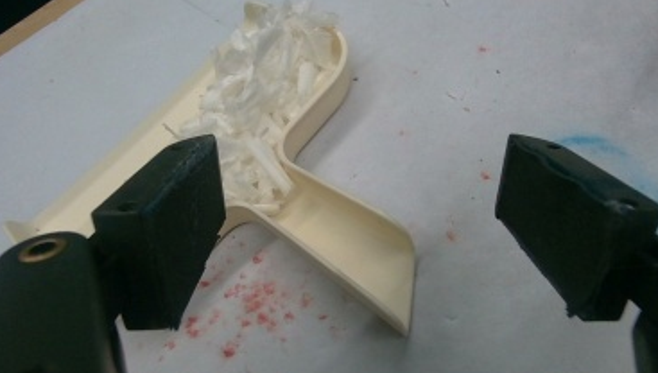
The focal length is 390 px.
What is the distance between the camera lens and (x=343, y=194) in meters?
0.15

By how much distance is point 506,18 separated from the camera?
19.2 cm

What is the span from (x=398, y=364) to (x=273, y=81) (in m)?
0.13

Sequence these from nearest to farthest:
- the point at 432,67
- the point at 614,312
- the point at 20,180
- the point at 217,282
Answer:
the point at 614,312 → the point at 217,282 → the point at 432,67 → the point at 20,180

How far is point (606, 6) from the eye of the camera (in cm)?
17.9

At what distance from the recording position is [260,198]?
163 millimetres

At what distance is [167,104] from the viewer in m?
0.23

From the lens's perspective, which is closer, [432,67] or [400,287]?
[400,287]

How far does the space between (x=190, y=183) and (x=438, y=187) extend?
3.98 inches

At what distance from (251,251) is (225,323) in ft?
0.10

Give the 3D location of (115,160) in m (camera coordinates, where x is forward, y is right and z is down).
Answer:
(0.216, -0.117, -0.014)

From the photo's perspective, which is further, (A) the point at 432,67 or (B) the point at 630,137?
(A) the point at 432,67

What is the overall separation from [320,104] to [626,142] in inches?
4.88

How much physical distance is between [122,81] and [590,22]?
26.9 centimetres

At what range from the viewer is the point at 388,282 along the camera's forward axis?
141mm

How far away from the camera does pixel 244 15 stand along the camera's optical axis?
0.23 metres

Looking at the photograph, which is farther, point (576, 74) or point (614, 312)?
point (576, 74)

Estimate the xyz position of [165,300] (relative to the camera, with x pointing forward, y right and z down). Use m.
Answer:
(0.078, -0.032, 0.022)

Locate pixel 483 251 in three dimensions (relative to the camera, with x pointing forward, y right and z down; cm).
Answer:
(13.8, 5.5, 2.4)

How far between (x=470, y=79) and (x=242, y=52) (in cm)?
11.1

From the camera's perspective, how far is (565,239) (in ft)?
0.26

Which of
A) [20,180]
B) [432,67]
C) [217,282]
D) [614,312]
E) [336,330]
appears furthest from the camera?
[20,180]

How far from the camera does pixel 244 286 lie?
0.515ft
